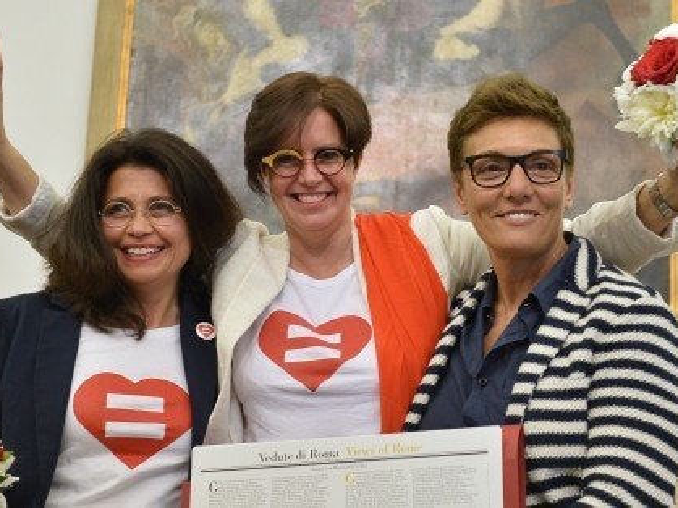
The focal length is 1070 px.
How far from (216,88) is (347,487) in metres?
2.40

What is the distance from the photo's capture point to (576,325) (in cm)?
183

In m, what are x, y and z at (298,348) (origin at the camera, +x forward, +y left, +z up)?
(2.24, 0.08, -0.20)

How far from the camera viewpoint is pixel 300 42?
3940mm

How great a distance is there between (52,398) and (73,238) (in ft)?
1.20

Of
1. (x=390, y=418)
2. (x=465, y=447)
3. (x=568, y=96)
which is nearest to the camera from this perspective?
(x=465, y=447)

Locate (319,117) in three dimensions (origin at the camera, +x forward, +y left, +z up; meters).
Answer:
(2.34, 0.04, 0.30)

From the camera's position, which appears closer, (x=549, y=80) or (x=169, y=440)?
(x=169, y=440)

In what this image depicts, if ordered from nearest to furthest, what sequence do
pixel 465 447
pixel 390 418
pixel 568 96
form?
pixel 465 447 → pixel 390 418 → pixel 568 96

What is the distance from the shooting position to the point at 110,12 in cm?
408

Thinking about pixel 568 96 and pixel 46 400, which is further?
pixel 568 96

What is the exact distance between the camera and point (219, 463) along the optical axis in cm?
194

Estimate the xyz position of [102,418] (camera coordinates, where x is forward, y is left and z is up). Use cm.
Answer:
(216, 48, -33)

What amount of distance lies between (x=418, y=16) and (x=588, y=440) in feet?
7.93

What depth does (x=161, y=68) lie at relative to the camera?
13.2ft

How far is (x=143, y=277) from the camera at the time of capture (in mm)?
2322

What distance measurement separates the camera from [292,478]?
6.19 ft

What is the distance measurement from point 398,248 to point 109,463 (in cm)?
78

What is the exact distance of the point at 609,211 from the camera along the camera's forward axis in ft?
7.25

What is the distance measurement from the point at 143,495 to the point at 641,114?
1207 mm

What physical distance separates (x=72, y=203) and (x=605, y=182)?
1.90m

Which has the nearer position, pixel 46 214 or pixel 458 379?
pixel 458 379

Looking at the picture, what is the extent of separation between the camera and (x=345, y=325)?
7.47 ft
